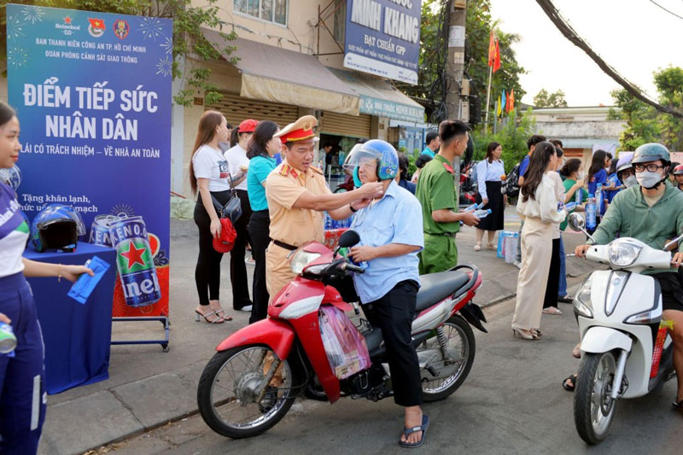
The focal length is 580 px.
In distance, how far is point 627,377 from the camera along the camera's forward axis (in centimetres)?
362

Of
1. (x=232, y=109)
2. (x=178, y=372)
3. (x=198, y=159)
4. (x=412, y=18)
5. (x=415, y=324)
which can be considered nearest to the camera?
(x=415, y=324)

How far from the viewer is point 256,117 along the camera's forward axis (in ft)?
46.0

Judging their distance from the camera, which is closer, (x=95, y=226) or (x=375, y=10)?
(x=95, y=226)

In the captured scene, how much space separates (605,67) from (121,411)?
1137 centimetres

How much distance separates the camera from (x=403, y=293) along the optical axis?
338 cm

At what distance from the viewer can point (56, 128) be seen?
4.36 metres

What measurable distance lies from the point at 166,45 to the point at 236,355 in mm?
2622

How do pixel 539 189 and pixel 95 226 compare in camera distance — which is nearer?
pixel 95 226

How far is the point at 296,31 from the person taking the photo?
14484 mm

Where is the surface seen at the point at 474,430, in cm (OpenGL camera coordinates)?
(82, -126, -361)

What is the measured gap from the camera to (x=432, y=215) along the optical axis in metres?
4.42

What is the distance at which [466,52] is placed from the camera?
1755cm

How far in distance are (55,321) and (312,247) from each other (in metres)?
1.83

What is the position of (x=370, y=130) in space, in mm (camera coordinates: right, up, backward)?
(943, 3115, -18672)

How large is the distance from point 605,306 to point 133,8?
30.9 feet

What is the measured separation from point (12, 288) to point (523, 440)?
2865 mm

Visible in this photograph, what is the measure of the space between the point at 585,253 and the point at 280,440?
2263 mm

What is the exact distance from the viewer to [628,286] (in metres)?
3.54

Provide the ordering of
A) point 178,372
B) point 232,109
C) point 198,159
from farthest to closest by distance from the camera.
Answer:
point 232,109 → point 198,159 → point 178,372

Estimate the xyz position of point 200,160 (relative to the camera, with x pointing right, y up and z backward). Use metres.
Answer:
(-1.26, 0.60, -5.19)

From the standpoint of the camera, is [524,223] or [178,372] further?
[524,223]

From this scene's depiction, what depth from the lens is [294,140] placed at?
3.65 metres
